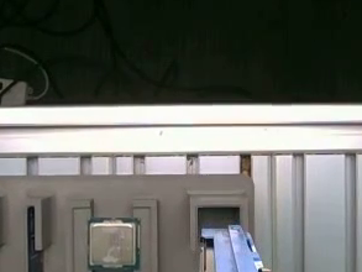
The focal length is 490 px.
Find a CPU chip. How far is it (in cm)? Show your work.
Location: (113, 244)
Edges: (114, 218), (114, 270)
Apparent span = 270 − 218 = 52 px
True span ≈ 3.7 cm
Distance from the camera = focal length × true span ÷ apparent span = 490 × 3.7 ÷ 52 = 34.9 cm
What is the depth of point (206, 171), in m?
0.362
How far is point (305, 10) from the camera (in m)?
1.180
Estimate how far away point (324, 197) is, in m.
0.365
